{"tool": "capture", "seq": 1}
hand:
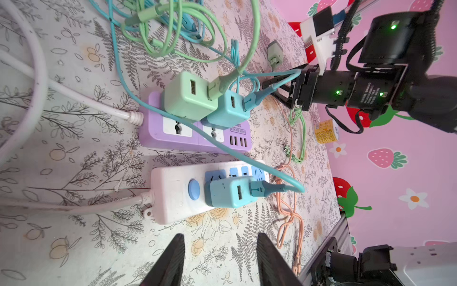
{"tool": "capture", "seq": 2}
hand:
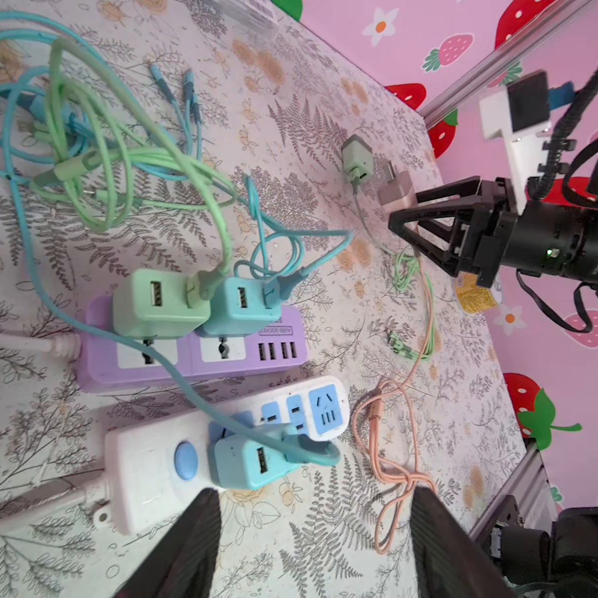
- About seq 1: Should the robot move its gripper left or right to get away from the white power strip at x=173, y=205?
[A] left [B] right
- B
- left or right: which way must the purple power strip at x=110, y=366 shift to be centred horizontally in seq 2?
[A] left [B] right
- B
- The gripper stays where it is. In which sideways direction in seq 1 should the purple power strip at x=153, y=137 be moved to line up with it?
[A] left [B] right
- B
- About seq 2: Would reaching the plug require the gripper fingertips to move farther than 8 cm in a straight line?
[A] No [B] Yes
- B
